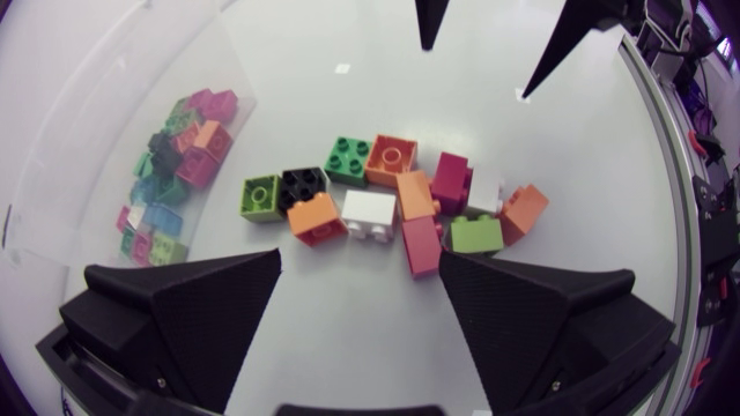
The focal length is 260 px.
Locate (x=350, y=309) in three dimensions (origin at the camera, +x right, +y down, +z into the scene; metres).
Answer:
(-0.006, 0.082, 0.166)

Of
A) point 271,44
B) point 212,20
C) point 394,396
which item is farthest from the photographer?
point 271,44

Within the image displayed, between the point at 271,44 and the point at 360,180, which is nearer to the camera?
the point at 360,180

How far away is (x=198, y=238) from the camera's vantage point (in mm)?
213

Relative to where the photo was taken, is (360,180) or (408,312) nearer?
(408,312)

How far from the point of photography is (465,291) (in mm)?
82

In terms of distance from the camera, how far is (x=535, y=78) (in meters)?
0.111

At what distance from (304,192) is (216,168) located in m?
0.116

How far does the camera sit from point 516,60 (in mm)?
238

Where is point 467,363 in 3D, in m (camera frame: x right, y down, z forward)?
(0.071, 0.115, 0.134)

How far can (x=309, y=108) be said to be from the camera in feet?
0.834

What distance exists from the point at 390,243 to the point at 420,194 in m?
0.044

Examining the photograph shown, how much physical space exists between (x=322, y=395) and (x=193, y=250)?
6.75 inches

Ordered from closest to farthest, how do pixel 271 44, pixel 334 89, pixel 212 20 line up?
pixel 212 20, pixel 334 89, pixel 271 44

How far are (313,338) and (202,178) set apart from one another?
17.5 centimetres

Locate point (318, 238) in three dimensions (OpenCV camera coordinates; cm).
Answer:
(-3.0, 3.7, 18.8)

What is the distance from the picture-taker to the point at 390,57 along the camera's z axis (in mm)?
268

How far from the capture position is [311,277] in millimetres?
180

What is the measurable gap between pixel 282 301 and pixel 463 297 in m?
0.139

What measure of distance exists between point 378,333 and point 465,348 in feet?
0.196

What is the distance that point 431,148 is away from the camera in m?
0.208

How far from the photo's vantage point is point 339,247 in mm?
186

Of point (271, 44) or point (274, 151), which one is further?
point (271, 44)
